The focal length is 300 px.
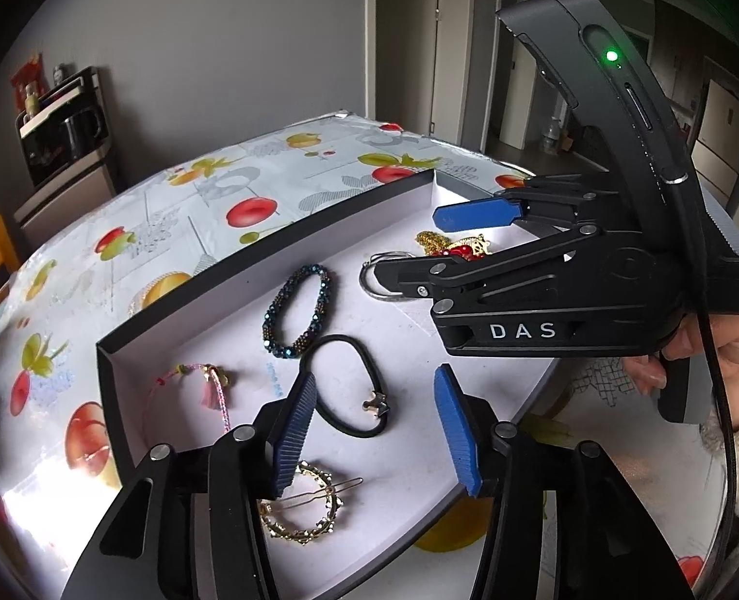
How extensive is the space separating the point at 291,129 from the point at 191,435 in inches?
21.04

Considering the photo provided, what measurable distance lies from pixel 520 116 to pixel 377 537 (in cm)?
345.2

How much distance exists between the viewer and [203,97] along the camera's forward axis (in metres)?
0.876

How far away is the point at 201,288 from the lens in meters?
0.158

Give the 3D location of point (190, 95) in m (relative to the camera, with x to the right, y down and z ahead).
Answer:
(-0.729, -0.826, 0.837)

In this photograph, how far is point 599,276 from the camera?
0.069m

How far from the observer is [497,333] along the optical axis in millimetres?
87

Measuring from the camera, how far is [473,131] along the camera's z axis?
6.746 ft

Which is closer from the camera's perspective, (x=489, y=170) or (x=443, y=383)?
(x=443, y=383)

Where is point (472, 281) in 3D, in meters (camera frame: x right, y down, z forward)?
(0.038, -0.007, 0.105)

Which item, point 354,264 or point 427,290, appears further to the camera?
point 354,264

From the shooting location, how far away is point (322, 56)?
106.5cm

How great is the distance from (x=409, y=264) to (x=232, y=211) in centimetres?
22.9

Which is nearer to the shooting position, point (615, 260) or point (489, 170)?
point (615, 260)

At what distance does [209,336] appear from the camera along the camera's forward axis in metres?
0.169

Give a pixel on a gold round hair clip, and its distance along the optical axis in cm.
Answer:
(303, 510), 10.7 cm

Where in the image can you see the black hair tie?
(350, 385)

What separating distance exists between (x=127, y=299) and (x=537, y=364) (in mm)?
317

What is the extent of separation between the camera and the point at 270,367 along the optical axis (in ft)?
0.512
